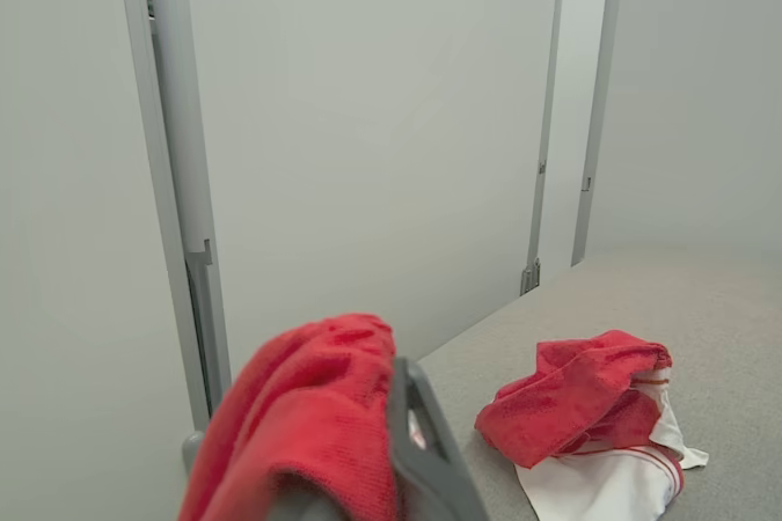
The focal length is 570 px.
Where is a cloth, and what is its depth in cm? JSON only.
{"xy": [578, 422], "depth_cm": 43.4}
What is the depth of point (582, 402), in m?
0.43
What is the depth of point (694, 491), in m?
0.47
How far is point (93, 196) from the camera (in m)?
0.60
